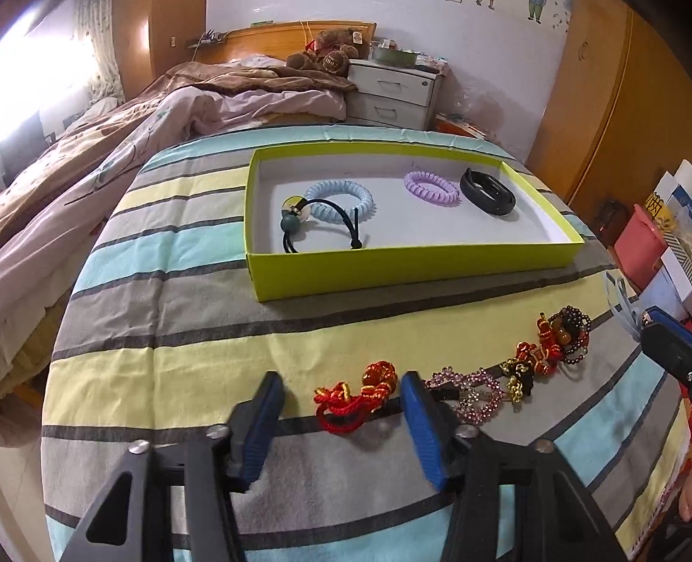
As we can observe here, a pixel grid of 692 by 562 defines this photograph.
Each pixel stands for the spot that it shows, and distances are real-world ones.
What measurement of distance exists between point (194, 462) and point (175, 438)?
0.057 metres

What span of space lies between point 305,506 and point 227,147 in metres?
0.362

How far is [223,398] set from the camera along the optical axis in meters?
0.111

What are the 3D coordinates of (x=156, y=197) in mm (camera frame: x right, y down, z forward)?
(-185, -87, 219)

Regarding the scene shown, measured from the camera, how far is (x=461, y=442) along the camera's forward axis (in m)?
0.068

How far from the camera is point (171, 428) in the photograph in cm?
9.7

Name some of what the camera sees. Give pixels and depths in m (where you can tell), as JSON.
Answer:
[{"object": "purple spiral tie", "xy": [432, 188]}, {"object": "black band", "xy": [487, 197]}, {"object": "blue spiral tie", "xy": [340, 200]}, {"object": "red knotted cord bracelet", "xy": [353, 401]}, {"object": "lime green tray", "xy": [392, 270], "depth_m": 0.154}, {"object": "green bead", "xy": [292, 225], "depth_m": 0.184}]

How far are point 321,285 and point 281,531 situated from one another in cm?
12.4

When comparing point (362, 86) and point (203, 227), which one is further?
point (362, 86)

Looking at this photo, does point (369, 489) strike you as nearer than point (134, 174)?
Yes

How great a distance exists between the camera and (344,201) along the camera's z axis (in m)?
0.223

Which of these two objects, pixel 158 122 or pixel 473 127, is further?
pixel 473 127

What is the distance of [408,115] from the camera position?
1.100 metres

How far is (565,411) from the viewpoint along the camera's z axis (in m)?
0.118

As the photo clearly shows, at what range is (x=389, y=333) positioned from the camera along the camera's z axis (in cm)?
14.6

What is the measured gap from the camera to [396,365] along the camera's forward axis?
13.4 cm

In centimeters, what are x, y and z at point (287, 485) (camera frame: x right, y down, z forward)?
(-2.5, 8.4, 9.0)

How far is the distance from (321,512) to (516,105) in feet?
5.997
